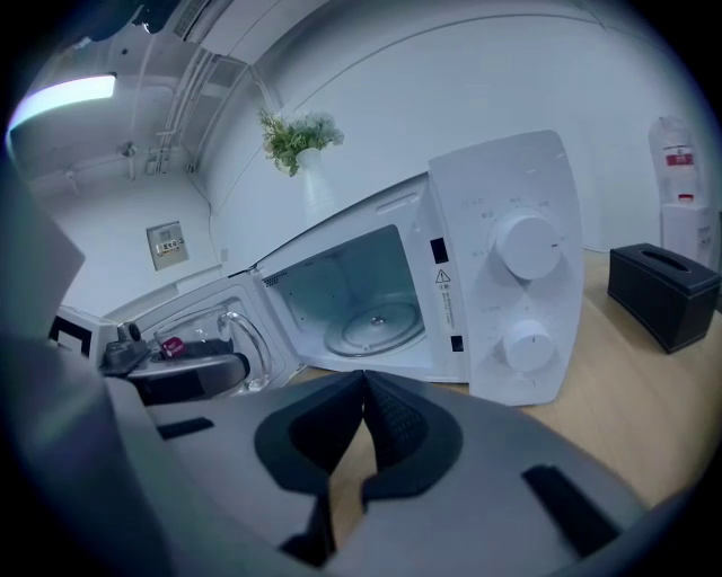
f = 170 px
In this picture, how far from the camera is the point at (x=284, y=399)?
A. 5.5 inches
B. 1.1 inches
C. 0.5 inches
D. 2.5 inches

D

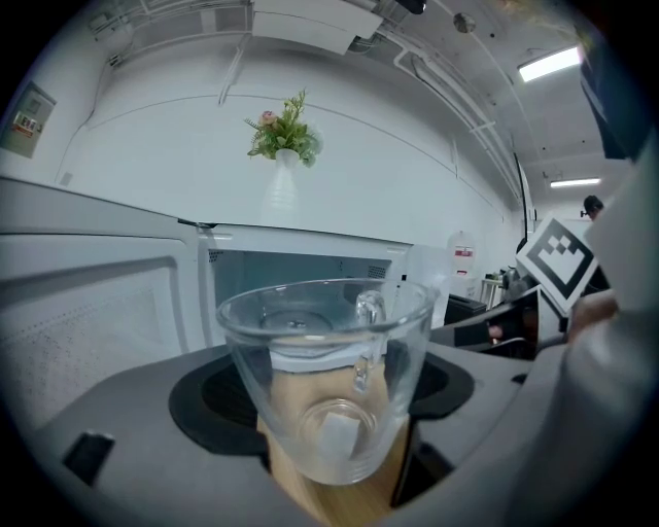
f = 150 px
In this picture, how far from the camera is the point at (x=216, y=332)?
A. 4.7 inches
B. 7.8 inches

B

